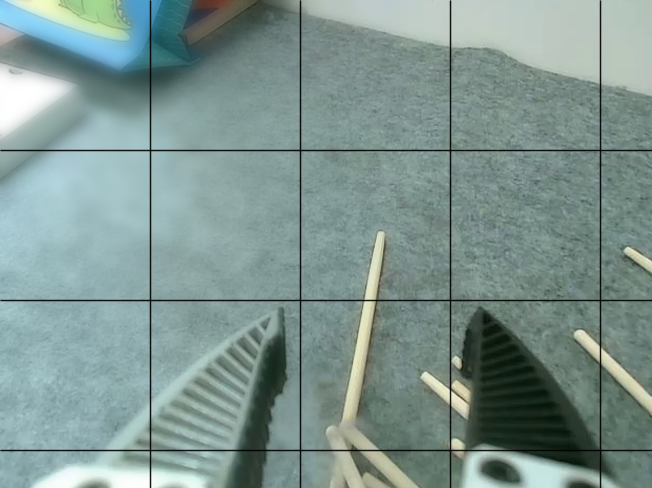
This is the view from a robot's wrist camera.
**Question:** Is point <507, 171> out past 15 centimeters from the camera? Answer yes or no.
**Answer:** yes

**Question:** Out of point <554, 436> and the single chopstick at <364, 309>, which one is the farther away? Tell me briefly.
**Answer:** Looks like the single chopstick at <364, 309>.

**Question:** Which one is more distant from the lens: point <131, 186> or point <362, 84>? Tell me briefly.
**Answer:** Point <362, 84>, it's more distant.

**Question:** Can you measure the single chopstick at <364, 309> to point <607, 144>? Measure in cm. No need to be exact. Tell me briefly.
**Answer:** It comes to 23 centimeters.

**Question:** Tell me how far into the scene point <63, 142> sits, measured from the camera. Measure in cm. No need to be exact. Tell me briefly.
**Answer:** 32 centimeters or so.

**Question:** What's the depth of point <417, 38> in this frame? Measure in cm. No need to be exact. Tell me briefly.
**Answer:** 43 centimeters or so.

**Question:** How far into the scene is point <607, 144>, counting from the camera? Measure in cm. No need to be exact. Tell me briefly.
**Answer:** That's 33 centimeters.

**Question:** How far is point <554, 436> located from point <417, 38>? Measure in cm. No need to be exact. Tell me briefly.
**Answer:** It's about 42 centimeters.

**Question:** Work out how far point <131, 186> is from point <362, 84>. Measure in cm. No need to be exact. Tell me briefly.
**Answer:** My estimate is 19 centimeters.

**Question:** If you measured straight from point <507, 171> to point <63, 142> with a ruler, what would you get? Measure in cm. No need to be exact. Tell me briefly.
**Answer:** Roughly 29 centimeters.

